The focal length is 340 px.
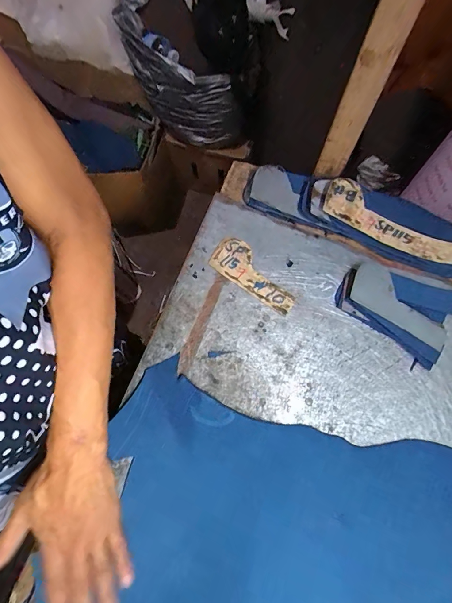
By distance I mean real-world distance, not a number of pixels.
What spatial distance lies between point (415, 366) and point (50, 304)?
43.2 centimetres

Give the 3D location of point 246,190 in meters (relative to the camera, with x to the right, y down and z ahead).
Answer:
(0.031, -0.167, 0.510)

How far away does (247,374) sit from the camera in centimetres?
42.6

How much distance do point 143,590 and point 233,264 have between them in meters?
0.38

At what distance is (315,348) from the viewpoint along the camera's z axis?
440mm

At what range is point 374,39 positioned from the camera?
14.26 inches

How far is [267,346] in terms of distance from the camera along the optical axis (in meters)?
0.44

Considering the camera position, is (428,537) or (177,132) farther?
(177,132)

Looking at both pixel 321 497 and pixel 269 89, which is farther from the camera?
pixel 269 89

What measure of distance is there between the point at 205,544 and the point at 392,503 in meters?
0.21

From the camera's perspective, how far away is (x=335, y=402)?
42.0 cm

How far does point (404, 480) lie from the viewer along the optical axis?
1.275 ft

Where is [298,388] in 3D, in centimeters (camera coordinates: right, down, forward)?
(9.1, 10.9, 42.4)

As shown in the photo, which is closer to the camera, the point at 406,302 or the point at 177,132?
the point at 406,302

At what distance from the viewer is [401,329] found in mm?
439

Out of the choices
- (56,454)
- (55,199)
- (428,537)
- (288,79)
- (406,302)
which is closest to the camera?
(55,199)

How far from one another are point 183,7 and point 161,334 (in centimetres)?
122.3

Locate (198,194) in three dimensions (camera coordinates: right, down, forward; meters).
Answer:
(-0.128, -0.494, 1.564)

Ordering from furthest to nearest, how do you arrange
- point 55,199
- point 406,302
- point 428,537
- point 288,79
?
1. point 288,79
2. point 406,302
3. point 428,537
4. point 55,199

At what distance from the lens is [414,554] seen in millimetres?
362

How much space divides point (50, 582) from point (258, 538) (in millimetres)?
212

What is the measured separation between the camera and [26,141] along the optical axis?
9.24 inches

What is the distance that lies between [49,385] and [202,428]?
17.8 centimetres
